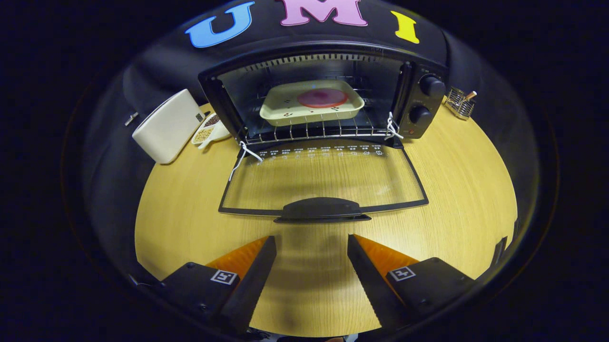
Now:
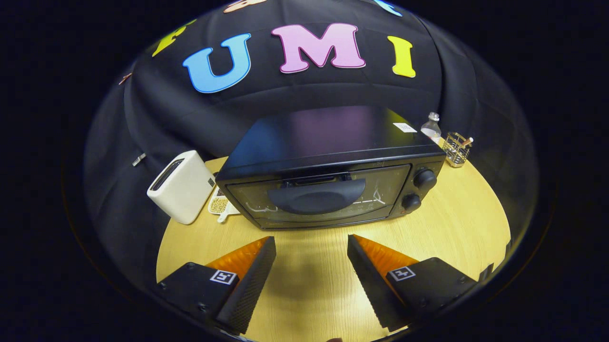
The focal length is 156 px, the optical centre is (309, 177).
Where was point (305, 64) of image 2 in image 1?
[306, 19]
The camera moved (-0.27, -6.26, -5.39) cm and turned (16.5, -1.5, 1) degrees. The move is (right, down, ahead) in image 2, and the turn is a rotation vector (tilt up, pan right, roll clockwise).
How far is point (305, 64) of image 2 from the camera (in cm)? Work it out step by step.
In image 1: (306, 19)
Lens distortion: too large to triangulate
Depth by eye ≈ 50.0 cm
